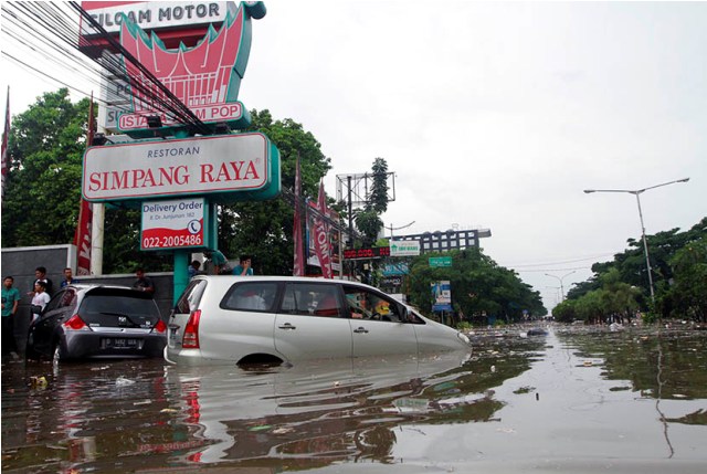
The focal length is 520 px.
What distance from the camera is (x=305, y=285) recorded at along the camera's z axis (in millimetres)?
6691

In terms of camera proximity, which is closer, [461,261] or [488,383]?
[488,383]

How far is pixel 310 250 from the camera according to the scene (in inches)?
1029

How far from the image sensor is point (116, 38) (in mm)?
20297

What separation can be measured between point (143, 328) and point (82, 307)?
3.21 ft

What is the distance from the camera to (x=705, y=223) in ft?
189

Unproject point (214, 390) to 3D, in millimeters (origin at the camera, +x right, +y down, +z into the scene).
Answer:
(-1254, 1388, 4691)

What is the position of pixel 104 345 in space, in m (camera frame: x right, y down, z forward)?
(-3.82, 1.66, 7.96)

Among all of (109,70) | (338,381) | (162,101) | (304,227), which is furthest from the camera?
(304,227)

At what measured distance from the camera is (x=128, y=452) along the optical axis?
8.94 ft

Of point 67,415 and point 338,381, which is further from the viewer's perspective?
point 338,381

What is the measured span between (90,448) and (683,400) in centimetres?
376

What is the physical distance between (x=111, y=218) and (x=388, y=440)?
25.7m

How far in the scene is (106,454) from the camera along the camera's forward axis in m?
2.70

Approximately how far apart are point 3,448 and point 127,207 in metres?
12.9

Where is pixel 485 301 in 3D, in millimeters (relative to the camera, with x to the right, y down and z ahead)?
(15997, 7764, 62875)

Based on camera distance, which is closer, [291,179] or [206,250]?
[206,250]

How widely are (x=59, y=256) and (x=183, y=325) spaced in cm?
938

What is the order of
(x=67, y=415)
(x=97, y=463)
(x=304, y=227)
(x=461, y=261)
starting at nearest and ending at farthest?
(x=97, y=463) → (x=67, y=415) → (x=304, y=227) → (x=461, y=261)

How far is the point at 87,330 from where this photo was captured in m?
7.90

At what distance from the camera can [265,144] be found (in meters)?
13.8

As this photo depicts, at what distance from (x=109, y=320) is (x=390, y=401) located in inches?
236

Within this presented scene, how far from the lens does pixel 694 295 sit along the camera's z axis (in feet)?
78.5
